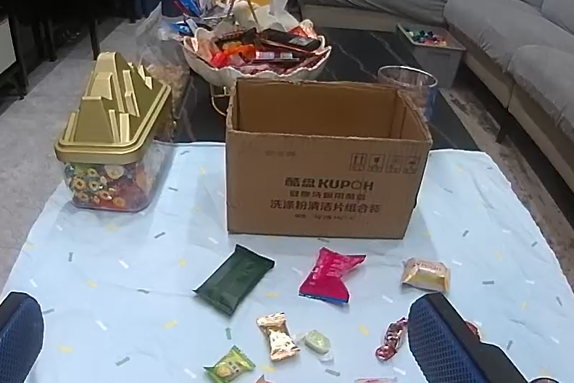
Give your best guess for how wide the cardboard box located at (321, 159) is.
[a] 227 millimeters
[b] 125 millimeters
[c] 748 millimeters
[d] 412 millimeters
a
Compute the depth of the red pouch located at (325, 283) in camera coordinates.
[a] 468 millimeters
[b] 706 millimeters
a
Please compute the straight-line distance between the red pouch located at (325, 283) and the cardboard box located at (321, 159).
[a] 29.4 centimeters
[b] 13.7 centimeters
b
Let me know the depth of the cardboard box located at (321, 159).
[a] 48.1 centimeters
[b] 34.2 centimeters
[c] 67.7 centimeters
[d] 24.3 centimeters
a
